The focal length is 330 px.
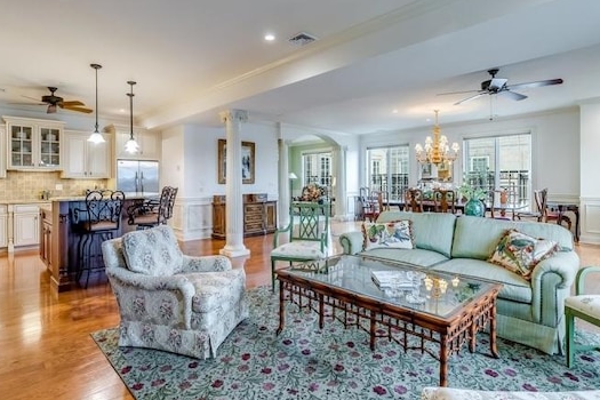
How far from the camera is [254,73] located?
15.3ft

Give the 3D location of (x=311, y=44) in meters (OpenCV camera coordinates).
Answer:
(0.12, -1.80, 3.76)

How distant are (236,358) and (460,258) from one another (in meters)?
2.39

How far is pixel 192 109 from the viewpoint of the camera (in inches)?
236

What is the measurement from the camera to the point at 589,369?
2.44 metres

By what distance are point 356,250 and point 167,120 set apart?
5.00m

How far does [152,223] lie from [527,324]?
4.50 metres

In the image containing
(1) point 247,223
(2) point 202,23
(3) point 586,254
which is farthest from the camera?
(1) point 247,223

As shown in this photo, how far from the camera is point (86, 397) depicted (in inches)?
79.7

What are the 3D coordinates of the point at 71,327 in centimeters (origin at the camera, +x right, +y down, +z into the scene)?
(-210, 116, 296)

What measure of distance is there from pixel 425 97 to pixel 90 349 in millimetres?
6229

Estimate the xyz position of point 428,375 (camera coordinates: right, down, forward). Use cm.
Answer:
(84, 116, 233)

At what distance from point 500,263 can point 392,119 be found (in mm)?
5976

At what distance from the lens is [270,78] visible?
14.7ft

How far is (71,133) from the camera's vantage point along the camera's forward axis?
6.69 m

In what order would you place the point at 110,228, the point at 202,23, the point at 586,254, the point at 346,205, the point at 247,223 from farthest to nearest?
the point at 346,205, the point at 247,223, the point at 586,254, the point at 110,228, the point at 202,23

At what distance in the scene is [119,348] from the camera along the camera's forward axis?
2601mm

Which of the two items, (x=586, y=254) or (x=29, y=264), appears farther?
(x=586, y=254)

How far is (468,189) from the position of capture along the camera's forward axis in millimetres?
4399

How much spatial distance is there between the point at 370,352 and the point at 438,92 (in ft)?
15.8

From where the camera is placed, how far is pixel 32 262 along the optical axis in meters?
5.22

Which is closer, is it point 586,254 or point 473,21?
point 473,21

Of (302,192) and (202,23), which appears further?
(302,192)
